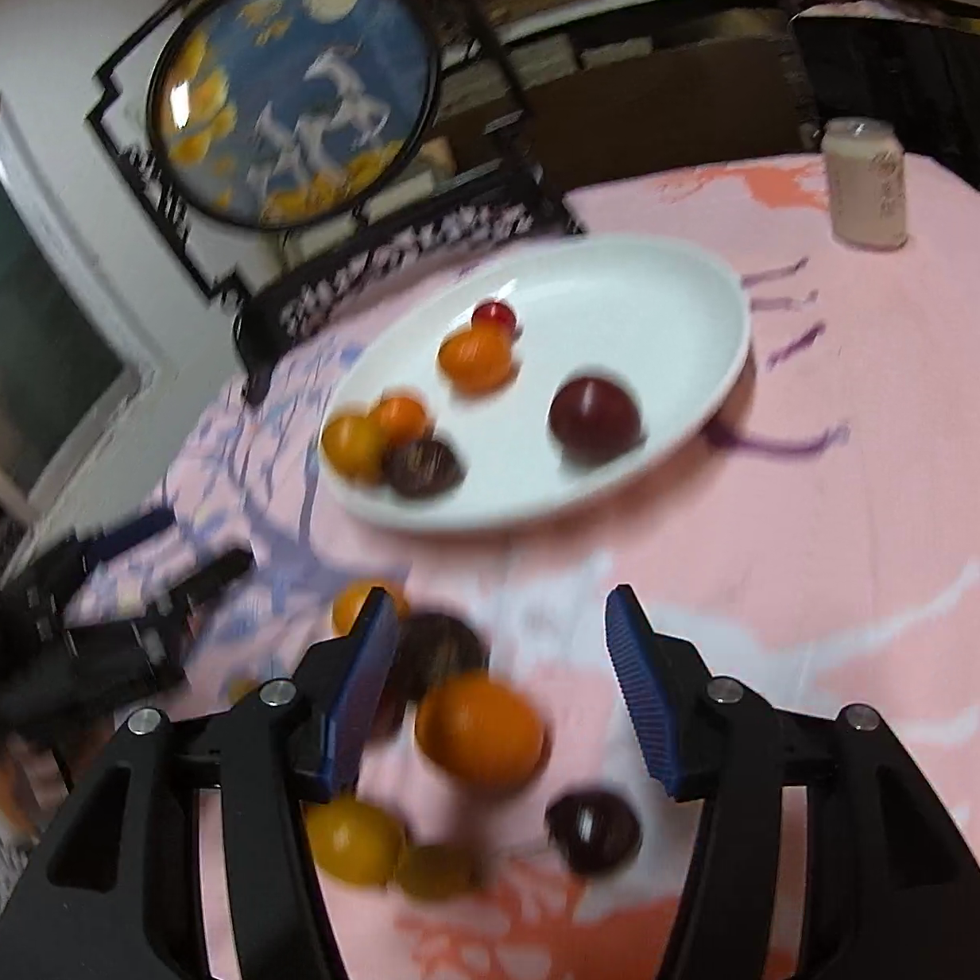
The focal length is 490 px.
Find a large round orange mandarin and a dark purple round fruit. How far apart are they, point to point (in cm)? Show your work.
Large round orange mandarin: at (478, 727), depth ~ 12.9 cm
Dark purple round fruit: at (592, 419), depth ~ 19.5 cm
Difference across the image ~ 10.5 cm
Depth difference = 19.5 - 12.9 = 6.6 cm
Total distance = sqrt(difference across the image**2 + depth difference**2) = sqrt(10.5**2 + 6.6**2) = 12.4 cm
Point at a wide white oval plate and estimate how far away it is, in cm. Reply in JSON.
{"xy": [654, 315], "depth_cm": 27.7}
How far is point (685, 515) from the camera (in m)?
0.189
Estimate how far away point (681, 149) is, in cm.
84.2
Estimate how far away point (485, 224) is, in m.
0.453
